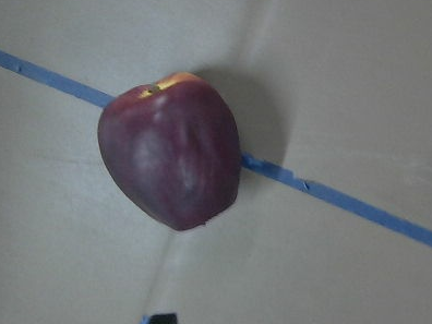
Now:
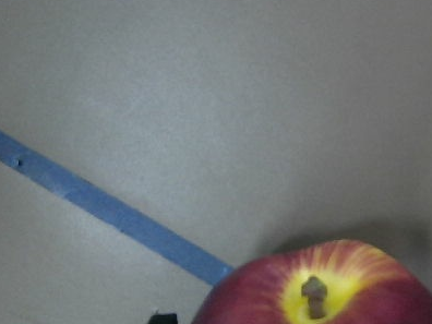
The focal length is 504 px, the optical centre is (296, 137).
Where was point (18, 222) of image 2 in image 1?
[21, 101]
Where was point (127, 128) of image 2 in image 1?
[71, 40]
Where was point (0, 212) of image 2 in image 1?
[11, 96]
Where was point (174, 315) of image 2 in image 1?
on the gripper
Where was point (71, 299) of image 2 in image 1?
[56, 140]
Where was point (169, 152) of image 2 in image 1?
[95, 50]
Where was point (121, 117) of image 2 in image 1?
[68, 34]
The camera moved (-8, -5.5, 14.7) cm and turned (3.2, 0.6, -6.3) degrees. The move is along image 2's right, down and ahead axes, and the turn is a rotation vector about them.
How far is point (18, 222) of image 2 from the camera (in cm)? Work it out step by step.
In image 1: (21, 101)
Lens distortion: small
With the camera's turn undone = (21, 101) rotated by (-3.2, -0.6, 6.3) degrees = (19, 99)
Disparity in y = 99 - 222 = -123 px
Pixels from centre = 99 - 137 = -38 px
Depth = (focal length * move down - pixels from centre * move ahead) / disparity = (504 * (-5.5) - (-38) * 14.7) / (-123) = (-2772 - (-558.6)) / (-123) = -2213.4 / (-123) = 18.0 cm
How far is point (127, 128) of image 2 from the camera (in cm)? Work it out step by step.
In image 1: (71, 40)
Lens distortion: small
With the camera's turn undone = (71, 40) rotated by (-3.2, -0.6, 6.3) degrees = (77, 44)
Disparity in y = 44 - 128 = -84 px
Pixels from centre = 44 - 137 = -93 px
Depth = (focal length * move down - pixels from centre * move ahead) / disparity = (504 * (-5.5) - (-93) * 14.7) / (-84) = (-2772 - (-1367.1)) / (-84) = -1404.9 / (-84) = 16.7 cm
